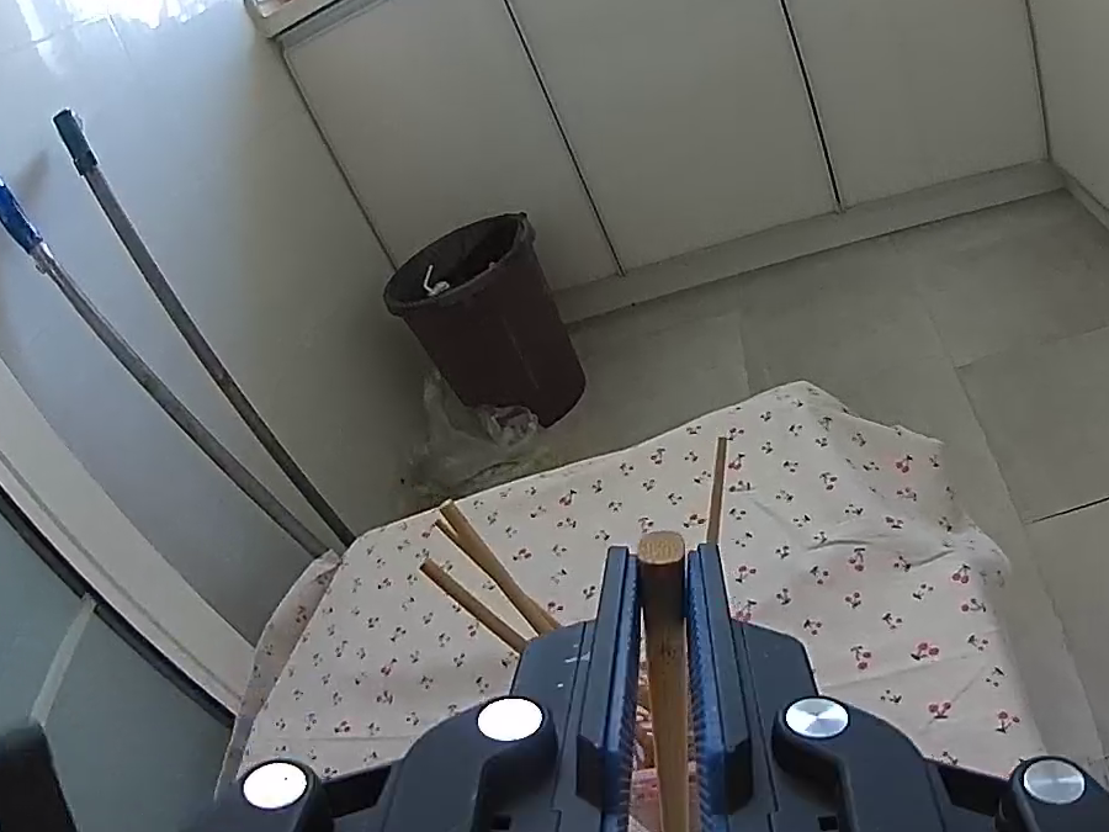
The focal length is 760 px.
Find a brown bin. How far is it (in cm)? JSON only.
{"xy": [493, 313], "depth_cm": 108.3}
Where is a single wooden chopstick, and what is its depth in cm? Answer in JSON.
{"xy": [668, 708], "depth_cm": 12.1}
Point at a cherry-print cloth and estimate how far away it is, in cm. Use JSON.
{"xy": [875, 560], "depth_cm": 50.8}
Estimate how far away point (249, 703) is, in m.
0.595
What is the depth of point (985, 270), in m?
1.159
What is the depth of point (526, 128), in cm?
118.4
